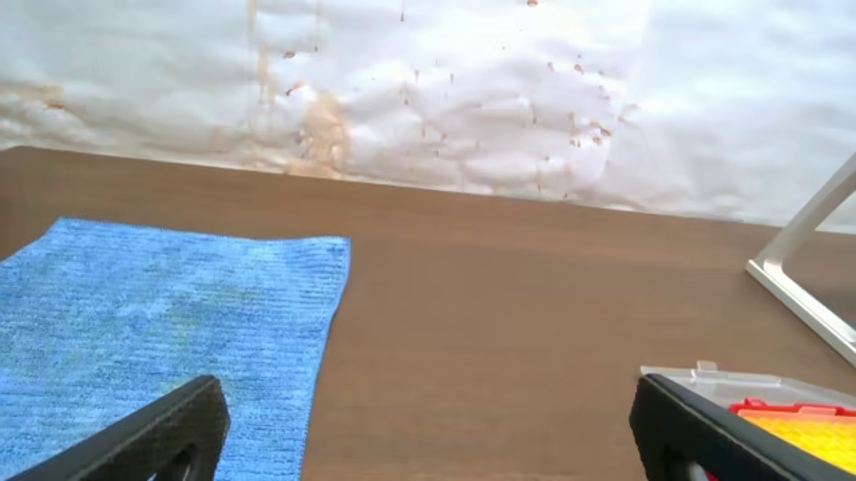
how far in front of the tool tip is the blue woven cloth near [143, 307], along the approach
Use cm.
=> 20.3 cm
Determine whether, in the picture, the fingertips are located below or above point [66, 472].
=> above
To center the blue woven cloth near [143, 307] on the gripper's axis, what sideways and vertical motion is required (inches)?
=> left: 9.3 in and down: 5.1 in
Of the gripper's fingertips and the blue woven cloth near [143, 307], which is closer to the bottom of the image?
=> the gripper's fingertips
